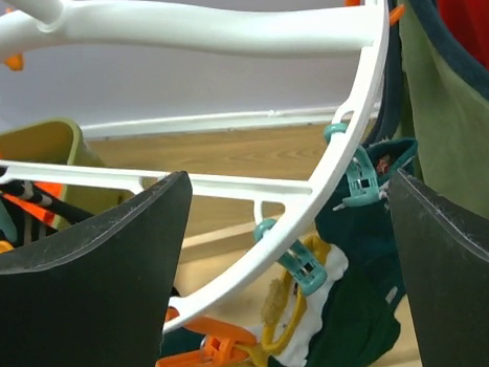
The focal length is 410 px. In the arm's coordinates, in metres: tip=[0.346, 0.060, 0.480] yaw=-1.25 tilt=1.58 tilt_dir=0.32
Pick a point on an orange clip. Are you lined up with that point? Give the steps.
Orange clip: at (219, 352)
Going straight down, the gripper lands at: (310, 230)
Offset right in the image ≈ -0.065 m
Offset up in the image ≈ -0.032 m
Image right, in the arm's axes = (cos(yaw), sin(yaw)) = (cos(-1.25), sin(-1.25)) = (0.315, -0.949)
Image up, in the arm's axes = (-sin(yaw), cos(yaw)) = (0.949, 0.315)
Move = offset right · image right + offset up · image up = -0.065 · (0.315, -0.949) + (-0.032) · (0.949, 0.315) = (-0.051, 0.052) m
Target = tip + move = (0.346, 0.060) + (-0.051, 0.052) = (0.295, 0.112) m
Length of the move = √((-0.051)² + 0.052²) = 0.073 m
Lined up (within 0.02 m)? 0.073 ≥ 0.02, so no
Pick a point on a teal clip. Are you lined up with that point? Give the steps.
Teal clip: at (309, 274)
Going straight down, the gripper lands at: (310, 230)
Offset right in the image ≈ -0.012 m
Offset up in the image ≈ 0.000 m
Image right, in the arm's axes = (cos(yaw), sin(yaw)) = (cos(-1.25), sin(-1.25)) = (0.315, -0.949)
Image up, in the arm's axes = (-sin(yaw), cos(yaw)) = (0.949, 0.315)
Move = offset right · image right + offset up · image up = -0.012 · (0.315, -0.949) + 0.000 · (0.949, 0.315) = (-0.004, 0.011) m
Target = tip + move = (0.346, 0.060) + (-0.004, 0.011) = (0.342, 0.071) m
Length of the move = √((-0.004)² + 0.011²) = 0.012 m
Lined up (within 0.02 m)? 0.012 < 0.02, so yes
